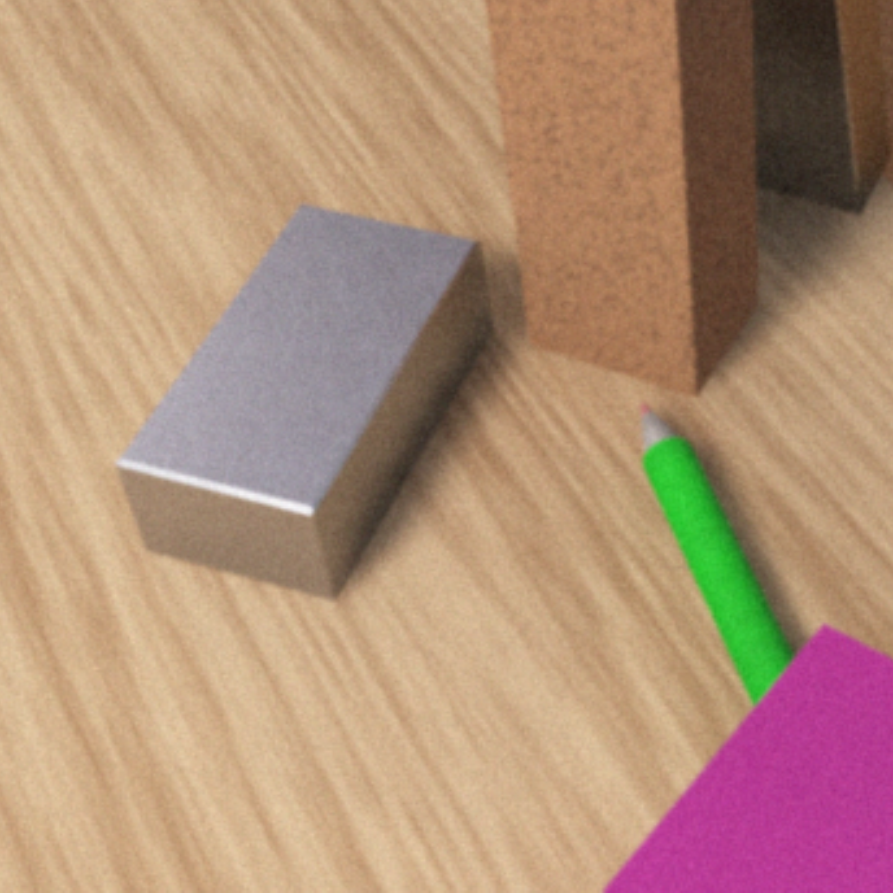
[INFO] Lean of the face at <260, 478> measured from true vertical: 90 deg
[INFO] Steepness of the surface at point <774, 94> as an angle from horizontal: 78 deg
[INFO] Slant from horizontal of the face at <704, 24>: 90 deg
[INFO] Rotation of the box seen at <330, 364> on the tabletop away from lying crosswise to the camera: 66 deg
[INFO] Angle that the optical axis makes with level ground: 46 deg
